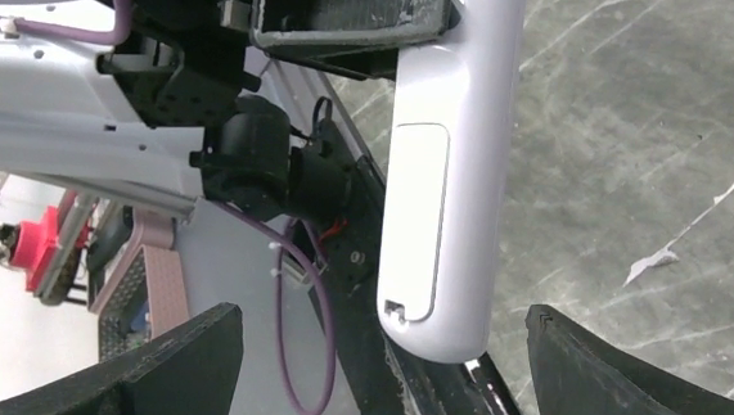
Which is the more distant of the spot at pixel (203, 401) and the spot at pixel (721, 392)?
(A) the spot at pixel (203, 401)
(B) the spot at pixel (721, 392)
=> B
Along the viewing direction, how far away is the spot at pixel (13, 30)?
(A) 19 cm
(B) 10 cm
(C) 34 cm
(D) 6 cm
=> C
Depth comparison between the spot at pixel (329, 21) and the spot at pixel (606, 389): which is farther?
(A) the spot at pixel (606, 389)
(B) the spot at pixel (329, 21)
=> B
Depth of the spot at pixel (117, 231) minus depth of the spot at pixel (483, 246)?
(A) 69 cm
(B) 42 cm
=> A
